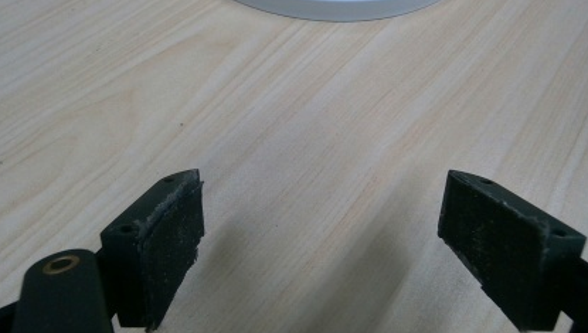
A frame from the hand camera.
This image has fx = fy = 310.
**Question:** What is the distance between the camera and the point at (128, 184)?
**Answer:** roughly 0.129 m

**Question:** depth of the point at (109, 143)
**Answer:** roughly 0.136 m

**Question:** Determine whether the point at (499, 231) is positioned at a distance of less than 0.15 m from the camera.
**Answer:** yes

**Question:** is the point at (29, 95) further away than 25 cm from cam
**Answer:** no

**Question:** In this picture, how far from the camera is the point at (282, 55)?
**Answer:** roughly 0.158 m

